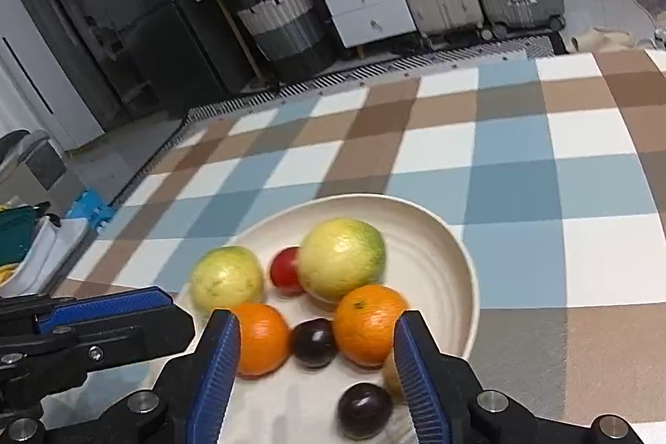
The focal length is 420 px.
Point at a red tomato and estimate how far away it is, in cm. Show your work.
Position in the image: (283, 268)
Opposite edges: (281, 250), (288, 296)
Size in the image = sqrt((288 - 281)^2 + (296 - 250)^2) = 47 px
Real size ≈ 2.9 cm
Distance from the camera = focal length * real size / size in the image = 420 * 2.9 / 47 = 25.9 cm
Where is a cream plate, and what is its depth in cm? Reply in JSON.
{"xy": [283, 442], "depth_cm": 19.6}
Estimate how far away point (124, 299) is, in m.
0.169
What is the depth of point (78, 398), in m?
0.280
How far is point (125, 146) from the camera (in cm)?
259.4
